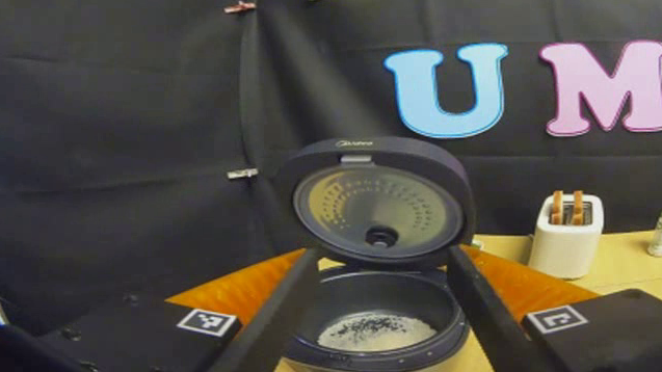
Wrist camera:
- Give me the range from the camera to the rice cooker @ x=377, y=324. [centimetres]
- Maybe 46.8 centimetres.
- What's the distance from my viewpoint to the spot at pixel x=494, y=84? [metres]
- The camera is 0.711 metres from the spot at pixel x=494, y=84.
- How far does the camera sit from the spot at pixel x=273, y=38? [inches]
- Its depth is about 39.2 inches.
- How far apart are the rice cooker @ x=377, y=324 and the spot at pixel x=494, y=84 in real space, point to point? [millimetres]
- It's about 668 millimetres.
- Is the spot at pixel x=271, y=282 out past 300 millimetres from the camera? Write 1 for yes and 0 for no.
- 0
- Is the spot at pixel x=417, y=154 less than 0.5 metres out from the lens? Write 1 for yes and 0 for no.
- 1
